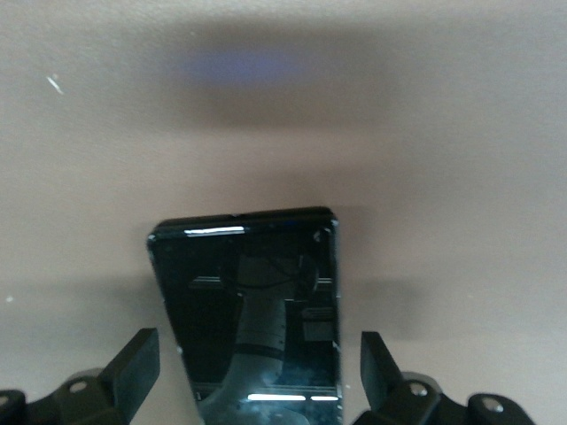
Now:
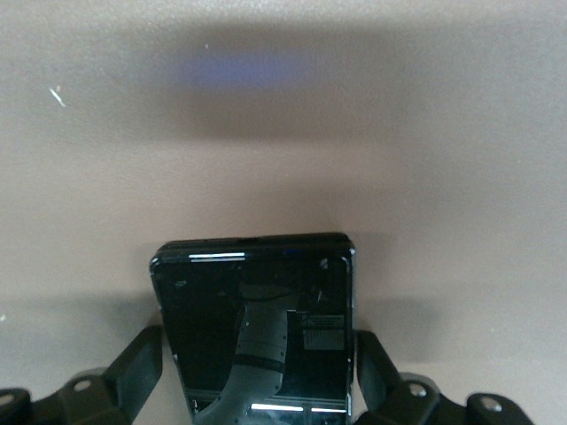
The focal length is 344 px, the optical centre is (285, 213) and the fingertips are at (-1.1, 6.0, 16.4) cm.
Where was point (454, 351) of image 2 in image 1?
[440, 329]
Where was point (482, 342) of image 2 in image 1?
[466, 319]
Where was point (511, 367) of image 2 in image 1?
[496, 344]
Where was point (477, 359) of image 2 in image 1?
[462, 337]
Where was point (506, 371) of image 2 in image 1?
[491, 348]
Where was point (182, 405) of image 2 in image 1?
[186, 394]
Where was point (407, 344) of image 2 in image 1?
[394, 323]
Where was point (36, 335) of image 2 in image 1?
[42, 314]
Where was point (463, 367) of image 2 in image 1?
[450, 345]
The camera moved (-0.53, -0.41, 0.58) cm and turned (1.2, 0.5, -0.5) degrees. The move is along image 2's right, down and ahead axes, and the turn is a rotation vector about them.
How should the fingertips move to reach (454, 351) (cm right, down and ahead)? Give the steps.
Match in image 1: (440, 329)
Lens distortion: small
Without the rotation = (440, 329) rotated by (-1.2, -0.5, 0.5) degrees = (436, 338)
Shift in x = 436 - 454 = -18 px
Pixels from centre = 436 - 285 = 151 px
Depth = (focal length * move right - pixels from centre * move ahead) / shift = (344 * (-0.53) - 151 * 0.58) / (-18) = (-182.32 - 87.58) / (-18) = -269.9 / (-18) = 15.0 cm
Right of the camera: about 7.5 cm
Down from the camera: about 6.1 cm
Offset = (right, down, depth) - fingertips = (7.5, 6.1, 15.0) - (-1.1, 6.0, 16.4) = (8.6, 0.1, -1.4) cm
Between the fingers? no
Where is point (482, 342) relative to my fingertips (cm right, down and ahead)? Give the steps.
Match in image 1: (466, 319)
Lens distortion: small
Without the rotation = (466, 319) rotated by (-1.2, -0.5, 0.5) degrees = (462, 328)
Shift in x = 462 - 482 = -20 px
Pixels from centre = 462 - 285 = 177 px
Depth = (focal length * move right - pixels from centre * move ahead) / shift = (344 * (-0.53) - 177 * 0.58) / (-20) = (-182.32 - 102.66) / (-20) = -284.98 / (-20) = 14.2 cm
Right of the camera = (x - centre x) * depth / focal length = (482 - 285) * 14.2 / 344 = 8.1 cm
Down from the camera = (y - centre y) * depth / focal length = (342 - 213) * 14.2 / 344 = 5.3 cm
Offset = (right, down, depth) - fingertips = (8.1, 5.3, 14.2) - (-1.1, 6.0, 16.4) = (9.2, -0.7, -2.2) cm
Between the fingers? no
